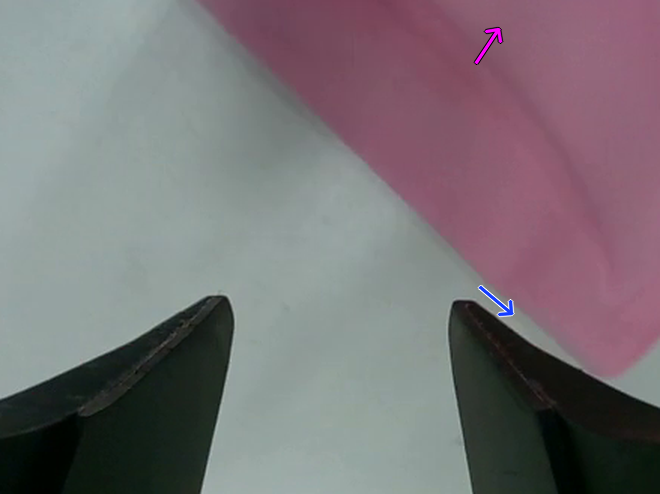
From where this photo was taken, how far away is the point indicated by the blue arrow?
10.2 inches
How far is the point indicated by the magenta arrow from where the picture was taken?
7.7 inches
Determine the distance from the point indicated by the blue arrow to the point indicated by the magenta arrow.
4.9 inches
